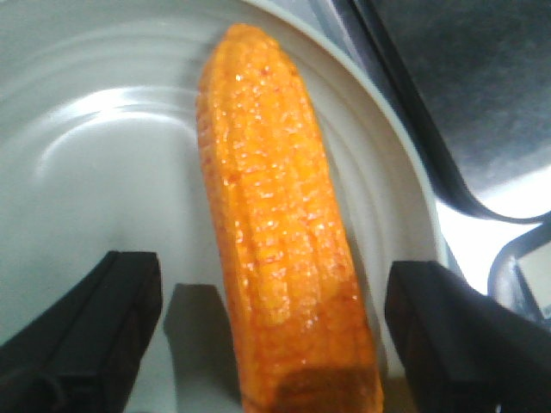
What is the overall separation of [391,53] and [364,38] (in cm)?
1.3

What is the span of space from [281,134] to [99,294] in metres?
0.06

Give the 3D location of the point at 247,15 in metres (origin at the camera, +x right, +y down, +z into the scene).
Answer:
(-0.010, -0.060, 0.147)

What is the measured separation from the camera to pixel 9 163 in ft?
0.49

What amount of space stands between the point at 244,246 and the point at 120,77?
86 millimetres

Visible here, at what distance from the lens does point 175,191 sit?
0.15 meters

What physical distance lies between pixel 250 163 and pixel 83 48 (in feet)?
0.28

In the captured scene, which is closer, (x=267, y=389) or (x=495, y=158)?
(x=267, y=389)

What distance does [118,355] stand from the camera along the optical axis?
7.8 cm

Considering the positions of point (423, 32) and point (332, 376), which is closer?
point (332, 376)

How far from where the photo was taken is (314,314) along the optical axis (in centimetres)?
11.1

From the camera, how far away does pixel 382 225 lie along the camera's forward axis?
0.14 meters

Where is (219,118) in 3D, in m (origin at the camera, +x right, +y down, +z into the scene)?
(-0.016, -0.019, 0.119)

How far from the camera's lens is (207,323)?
5.80 inches

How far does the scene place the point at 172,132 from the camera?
0.16 meters

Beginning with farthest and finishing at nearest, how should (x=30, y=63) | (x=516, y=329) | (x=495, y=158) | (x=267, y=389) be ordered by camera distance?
(x=30, y=63), (x=495, y=158), (x=267, y=389), (x=516, y=329)

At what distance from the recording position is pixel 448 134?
13.0 centimetres

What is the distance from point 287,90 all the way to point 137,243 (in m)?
0.08

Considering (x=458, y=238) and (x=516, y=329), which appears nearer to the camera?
(x=516, y=329)

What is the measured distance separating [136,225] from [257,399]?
0.243ft

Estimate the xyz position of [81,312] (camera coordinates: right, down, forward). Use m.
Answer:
(-0.038, 0.025, 0.084)

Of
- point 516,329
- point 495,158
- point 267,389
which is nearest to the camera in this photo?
point 516,329

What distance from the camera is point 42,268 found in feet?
0.49
